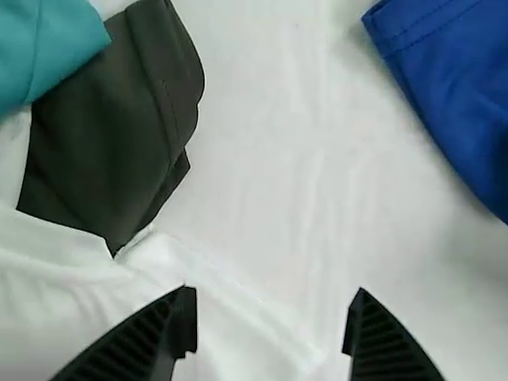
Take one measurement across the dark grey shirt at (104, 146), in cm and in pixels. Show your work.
True size ≈ 10.1 cm
Endpoints: (50, 221), (187, 32)
Apparent size = √((187 - 50)² + (221 - 32)²) = 233 px
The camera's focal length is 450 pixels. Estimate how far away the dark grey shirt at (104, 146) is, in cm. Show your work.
Depth = focal length × true size / apparent size = 450 × 10.1 / 233 = 19.5 cm
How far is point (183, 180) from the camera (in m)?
0.221
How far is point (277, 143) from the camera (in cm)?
21.1
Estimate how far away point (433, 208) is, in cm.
20.4
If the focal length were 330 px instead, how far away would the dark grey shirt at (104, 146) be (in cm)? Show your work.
Depth = focal length × true size / apparent size = 330 × 10.1 / 233 = 14.3 cm
